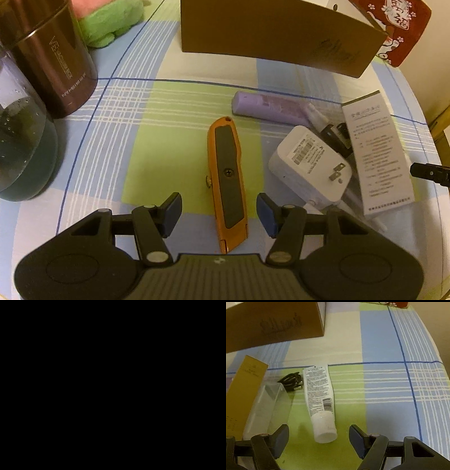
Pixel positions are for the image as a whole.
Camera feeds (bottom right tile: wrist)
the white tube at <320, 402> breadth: 3.7 centimeters
